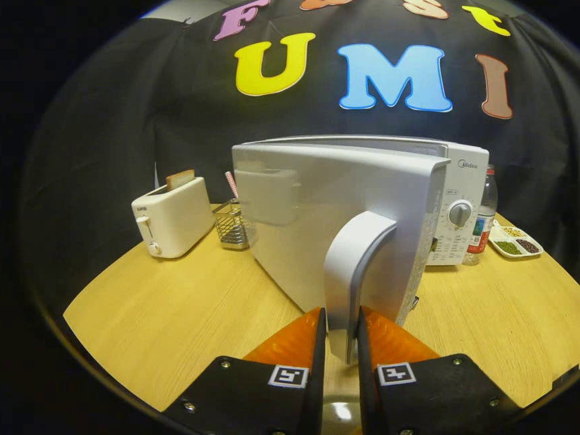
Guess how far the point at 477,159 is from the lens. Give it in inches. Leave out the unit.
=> 8.4
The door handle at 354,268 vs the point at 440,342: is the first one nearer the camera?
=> Yes
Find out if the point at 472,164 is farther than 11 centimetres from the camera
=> Yes
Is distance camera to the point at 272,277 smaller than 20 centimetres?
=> No
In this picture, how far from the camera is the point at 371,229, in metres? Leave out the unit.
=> 0.102
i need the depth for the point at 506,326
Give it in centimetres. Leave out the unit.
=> 14.8
